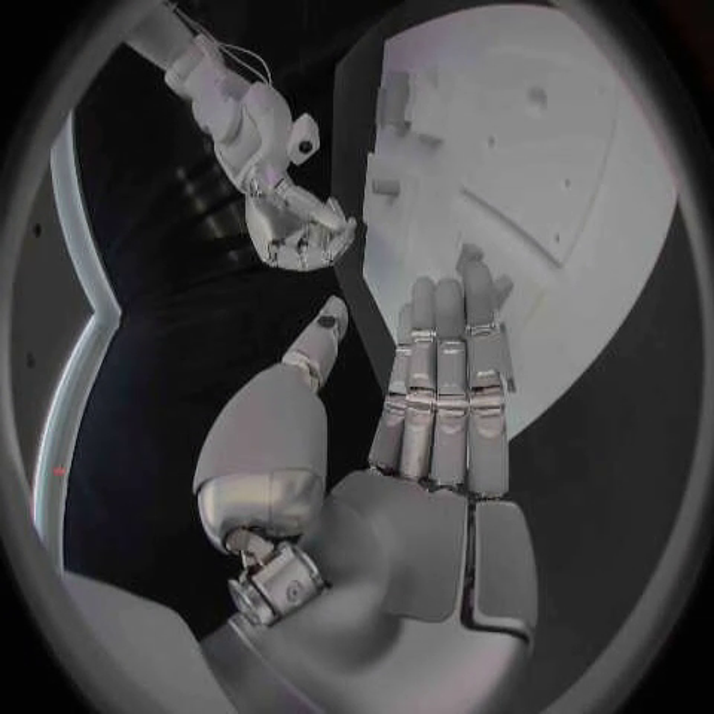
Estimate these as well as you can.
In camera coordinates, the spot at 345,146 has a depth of 44.4 centimeters.
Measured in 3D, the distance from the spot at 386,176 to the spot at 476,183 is 18.4 centimeters.
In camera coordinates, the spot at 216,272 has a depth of 126.1 centimeters.
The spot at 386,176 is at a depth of 26.9 centimeters.
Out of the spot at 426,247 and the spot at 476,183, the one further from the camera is the spot at 426,247.
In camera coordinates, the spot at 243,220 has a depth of 110.6 centimeters.
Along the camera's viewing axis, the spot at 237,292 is 120.4 centimeters out.
